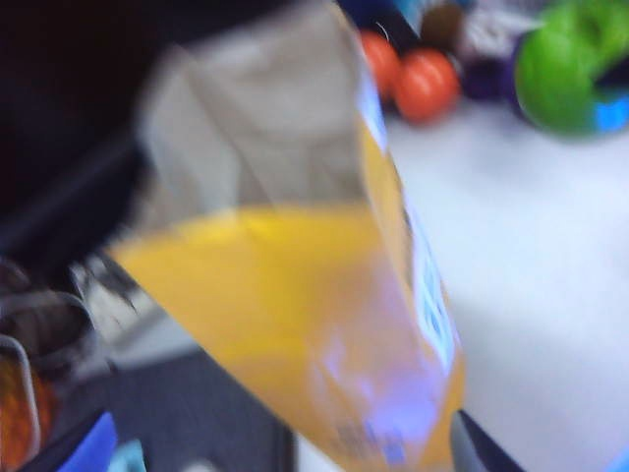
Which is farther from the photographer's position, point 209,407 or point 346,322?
point 209,407

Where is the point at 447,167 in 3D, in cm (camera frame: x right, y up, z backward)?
(14.3, 8.0, -51.1)

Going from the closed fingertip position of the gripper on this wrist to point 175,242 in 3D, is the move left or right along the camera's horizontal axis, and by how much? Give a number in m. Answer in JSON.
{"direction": "left", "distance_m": 0.042}

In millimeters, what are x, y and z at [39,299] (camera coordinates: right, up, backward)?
(-348, -77, -552)

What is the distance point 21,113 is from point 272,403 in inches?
14.32

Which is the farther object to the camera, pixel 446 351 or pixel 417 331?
pixel 446 351

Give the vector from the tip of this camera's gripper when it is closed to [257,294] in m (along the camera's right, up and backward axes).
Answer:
(-0.016, 0.016, -0.078)

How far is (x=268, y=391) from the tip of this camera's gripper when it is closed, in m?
0.140

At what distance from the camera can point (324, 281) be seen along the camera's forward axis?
167 mm

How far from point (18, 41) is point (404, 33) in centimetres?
43.2

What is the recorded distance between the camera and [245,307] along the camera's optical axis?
0.587 ft

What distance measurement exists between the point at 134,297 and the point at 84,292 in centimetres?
8.2

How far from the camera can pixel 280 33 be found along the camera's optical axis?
0.232 metres

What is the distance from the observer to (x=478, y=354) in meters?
0.370

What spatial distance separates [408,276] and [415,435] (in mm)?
134

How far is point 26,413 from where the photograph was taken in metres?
0.464

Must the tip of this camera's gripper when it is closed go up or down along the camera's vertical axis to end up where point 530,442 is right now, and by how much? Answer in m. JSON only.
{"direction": "down", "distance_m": 0.108}

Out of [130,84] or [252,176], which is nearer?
[252,176]

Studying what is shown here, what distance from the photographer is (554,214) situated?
419 mm

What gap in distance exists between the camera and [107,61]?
0.429 meters

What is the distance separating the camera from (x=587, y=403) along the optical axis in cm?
31.8

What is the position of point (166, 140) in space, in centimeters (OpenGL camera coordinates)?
(-7.4, 4.6, -21.3)

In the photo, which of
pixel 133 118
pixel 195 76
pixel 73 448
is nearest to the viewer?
pixel 73 448

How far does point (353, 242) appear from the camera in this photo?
0.152 metres

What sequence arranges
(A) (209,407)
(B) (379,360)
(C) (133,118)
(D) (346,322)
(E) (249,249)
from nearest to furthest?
(E) (249,249) < (D) (346,322) < (B) (379,360) < (A) (209,407) < (C) (133,118)

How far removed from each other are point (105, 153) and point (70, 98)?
2.46 inches
